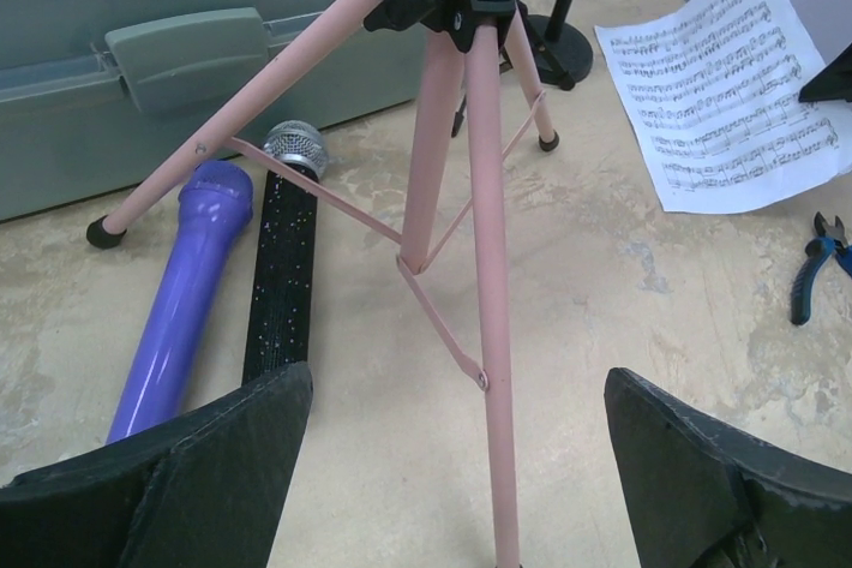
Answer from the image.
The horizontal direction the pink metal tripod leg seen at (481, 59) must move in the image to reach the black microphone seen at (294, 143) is left.
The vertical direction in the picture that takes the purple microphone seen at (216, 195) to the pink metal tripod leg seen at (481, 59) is up.
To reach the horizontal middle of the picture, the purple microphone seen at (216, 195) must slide right.
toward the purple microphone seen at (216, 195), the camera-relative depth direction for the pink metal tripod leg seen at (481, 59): farther
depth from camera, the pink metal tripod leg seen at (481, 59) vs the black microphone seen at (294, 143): closer
